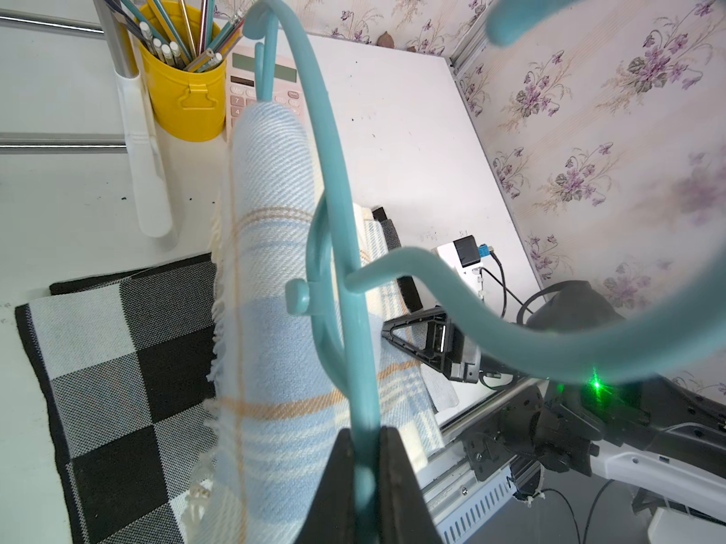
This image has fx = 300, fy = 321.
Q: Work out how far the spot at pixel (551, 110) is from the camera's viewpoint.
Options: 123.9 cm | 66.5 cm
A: 66.5 cm
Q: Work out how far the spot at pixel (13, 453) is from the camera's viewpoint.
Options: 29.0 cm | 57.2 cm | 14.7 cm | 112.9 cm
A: 29.0 cm
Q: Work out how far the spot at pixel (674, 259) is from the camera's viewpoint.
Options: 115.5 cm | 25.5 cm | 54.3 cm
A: 54.3 cm
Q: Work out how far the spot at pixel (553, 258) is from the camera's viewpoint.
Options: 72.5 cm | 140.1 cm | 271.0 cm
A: 72.5 cm
